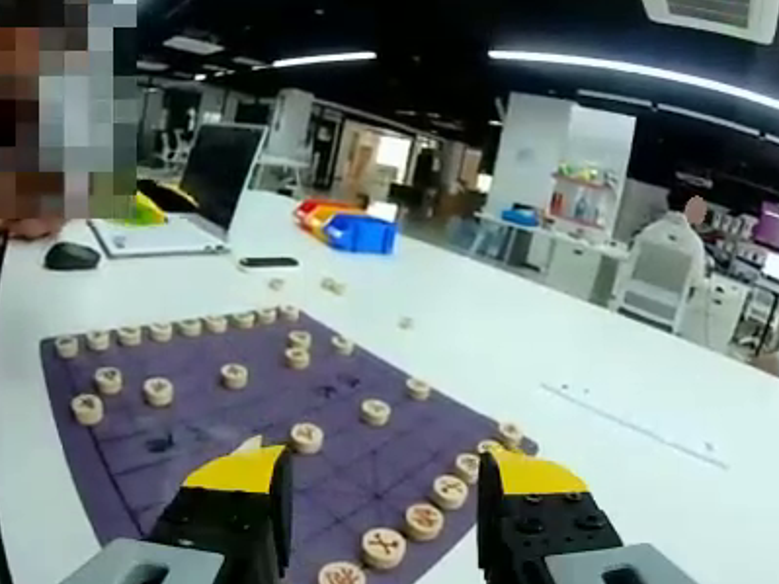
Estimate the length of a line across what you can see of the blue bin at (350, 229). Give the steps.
Real size ~ 18.2 cm
Edges: (324, 229), (394, 236)
Apparent size = sqrt((394 - 324)**2 + (236 - 229)**2) = 70 px
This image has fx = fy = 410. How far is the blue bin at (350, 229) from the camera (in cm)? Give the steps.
Depth = focal length * real size / apparent size = 410 * 18.2 / 70 = 106.6 cm
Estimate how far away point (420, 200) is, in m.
5.49
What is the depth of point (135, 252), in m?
0.64
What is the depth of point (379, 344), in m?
0.54
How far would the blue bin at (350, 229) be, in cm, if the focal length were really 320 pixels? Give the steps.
Depth = focal length * real size / apparent size = 320 * 18.2 / 70 = 83.2 cm
